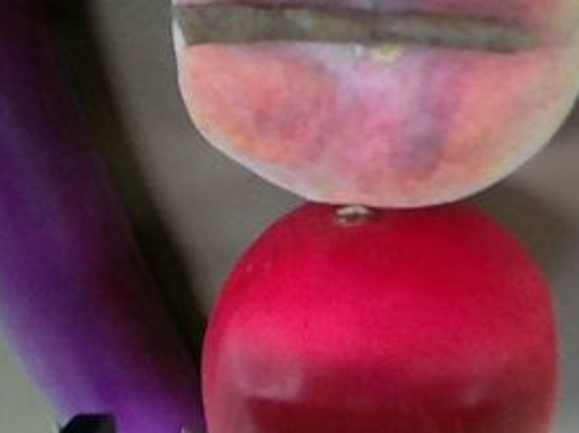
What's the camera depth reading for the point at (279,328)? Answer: 157 mm
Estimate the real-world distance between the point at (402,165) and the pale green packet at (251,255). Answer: I don't see any pale green packet in this image.
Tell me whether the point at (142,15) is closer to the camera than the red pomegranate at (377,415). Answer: no
